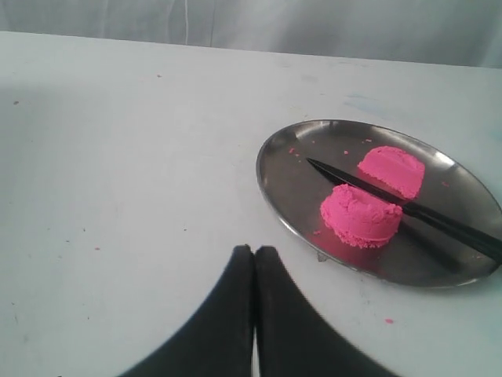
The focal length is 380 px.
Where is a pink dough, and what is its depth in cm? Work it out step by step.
Position in the image: (387, 164)
Endpoints: (369, 152), (420, 184)
Size in pixels = √((420 - 369)² + (184 - 152)²) = 60 px
Actual size ≈ 6.4 cm
Depth = focal length × actual size / size in pixels = 380 × 6.4 / 60 = 40.5 cm
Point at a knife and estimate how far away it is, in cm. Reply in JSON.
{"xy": [469, 236], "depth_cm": 35.5}
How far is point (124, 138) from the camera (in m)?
0.445
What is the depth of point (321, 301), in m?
0.308
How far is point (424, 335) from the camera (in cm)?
29.7
